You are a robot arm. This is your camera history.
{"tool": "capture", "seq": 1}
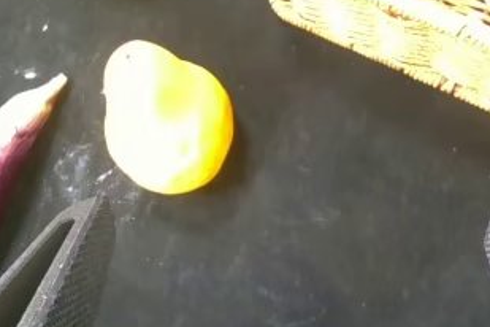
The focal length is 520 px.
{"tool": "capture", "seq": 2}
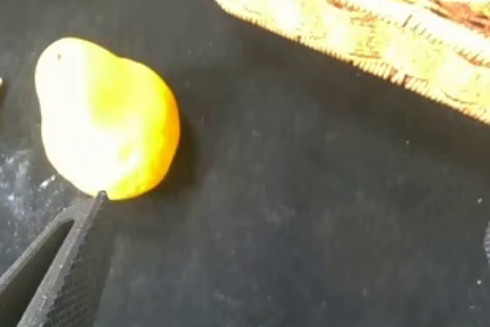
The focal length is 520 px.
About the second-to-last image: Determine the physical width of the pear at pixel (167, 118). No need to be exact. I'd estimate 68 mm.
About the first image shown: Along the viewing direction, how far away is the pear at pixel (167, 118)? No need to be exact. That's 260 mm.
